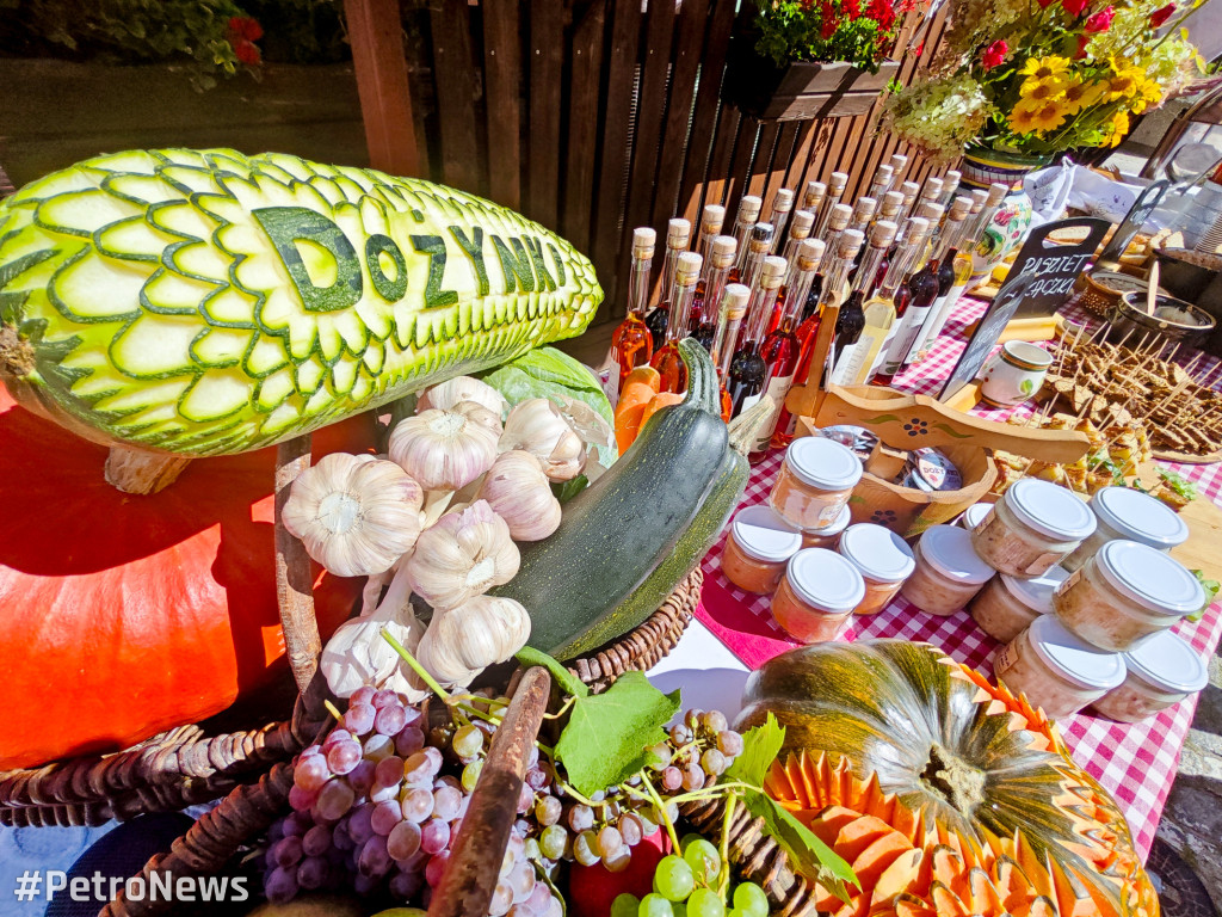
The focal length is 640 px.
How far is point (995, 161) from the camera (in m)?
0.88
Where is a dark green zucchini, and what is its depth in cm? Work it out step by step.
Position in the image: (635, 524)
Endpoints: (543, 650), (716, 377)
Apparent size = √((716 − 543)² + (650 − 377)²) = 323 px
Physical size ≈ 19.4 cm
Distance from the camera = focal length × physical size / apparent size = 640 × 19.4 / 323 = 38.4 cm
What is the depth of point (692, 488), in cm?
39.1
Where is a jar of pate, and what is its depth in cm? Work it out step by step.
Position in the image: (1125, 596)
Endpoints: (1054, 609), (1198, 582)
Apparent size = √((1198 − 1054)² + (609 − 582)²) = 147 px
Physical size ≈ 9.9 cm
Distance from the camera = focal length × physical size / apparent size = 640 × 9.9 / 147 = 43.1 cm
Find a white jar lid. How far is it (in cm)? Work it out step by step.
Position in the image: (1150, 578)
Endpoints: (1099, 551), (1202, 605)
Apparent size = √((1202 − 1099)² + (605 − 551)²) = 116 px
Physical size ≈ 7.8 cm
Distance from the camera = focal length × physical size / apparent size = 640 × 7.8 / 116 = 43.0 cm
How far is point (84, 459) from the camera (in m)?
0.36
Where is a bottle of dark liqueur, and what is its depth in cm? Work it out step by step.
Position in the image: (787, 337)
Endpoints: (755, 461), (809, 239)
Apparent size = √((809 − 755)² + (461 − 239)²) = 228 px
Physical size ≈ 23.7 cm
Distance from the camera = focal length × physical size / apparent size = 640 × 23.7 / 228 = 66.5 cm
